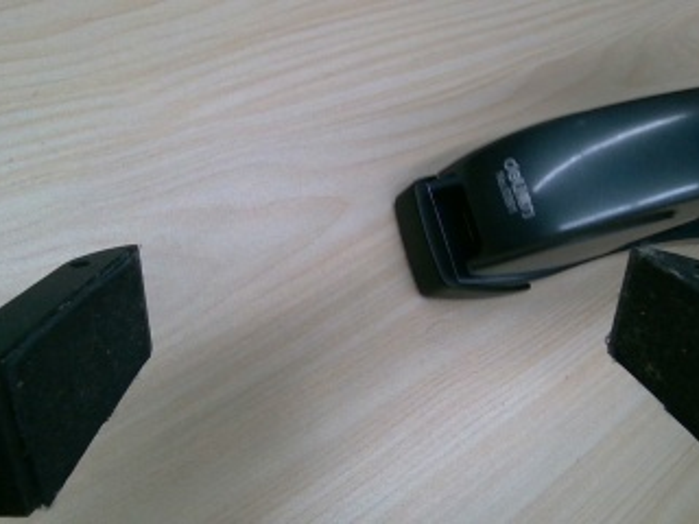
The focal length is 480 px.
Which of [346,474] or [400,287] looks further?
[400,287]

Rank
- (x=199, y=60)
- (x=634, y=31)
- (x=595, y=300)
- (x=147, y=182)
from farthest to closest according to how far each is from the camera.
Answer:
(x=634, y=31)
(x=595, y=300)
(x=199, y=60)
(x=147, y=182)

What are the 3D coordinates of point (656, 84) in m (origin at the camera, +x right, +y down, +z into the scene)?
(0.186, -0.108, 0.285)

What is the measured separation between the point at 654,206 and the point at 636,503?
120 mm

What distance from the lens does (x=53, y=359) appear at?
6.6 cm

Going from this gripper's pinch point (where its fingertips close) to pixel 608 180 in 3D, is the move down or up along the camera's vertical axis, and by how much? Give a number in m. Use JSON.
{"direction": "up", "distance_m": 0.028}

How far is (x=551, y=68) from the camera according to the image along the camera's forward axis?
0.26 m

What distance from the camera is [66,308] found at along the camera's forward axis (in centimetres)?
6.9

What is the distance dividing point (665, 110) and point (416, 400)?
0.418ft

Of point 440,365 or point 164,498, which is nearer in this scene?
point 164,498

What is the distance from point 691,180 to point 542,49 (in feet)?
0.48

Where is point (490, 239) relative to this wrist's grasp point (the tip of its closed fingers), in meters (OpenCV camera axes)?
(0.038, -0.010, 0.047)

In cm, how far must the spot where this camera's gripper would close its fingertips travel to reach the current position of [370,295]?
6.9

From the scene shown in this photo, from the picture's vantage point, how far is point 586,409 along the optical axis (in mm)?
193

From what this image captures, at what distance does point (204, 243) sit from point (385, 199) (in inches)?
2.95

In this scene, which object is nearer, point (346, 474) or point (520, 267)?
point (346, 474)

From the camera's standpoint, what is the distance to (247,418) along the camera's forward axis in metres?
0.15

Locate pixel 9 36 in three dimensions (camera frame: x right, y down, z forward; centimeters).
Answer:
(-12.3, -8.2, 16.9)

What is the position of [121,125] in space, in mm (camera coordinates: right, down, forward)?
(-83, -50, 171)

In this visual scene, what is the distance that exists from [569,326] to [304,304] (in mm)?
117

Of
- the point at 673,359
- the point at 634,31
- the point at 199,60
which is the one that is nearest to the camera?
the point at 673,359

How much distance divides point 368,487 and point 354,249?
8.4 cm

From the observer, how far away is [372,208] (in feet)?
0.63

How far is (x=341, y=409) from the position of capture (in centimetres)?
16.2

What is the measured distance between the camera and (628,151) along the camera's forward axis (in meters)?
0.15

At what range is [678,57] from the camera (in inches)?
11.94

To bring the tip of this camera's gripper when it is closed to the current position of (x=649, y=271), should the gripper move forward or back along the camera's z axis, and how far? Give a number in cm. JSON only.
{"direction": "back", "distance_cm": 2.9}
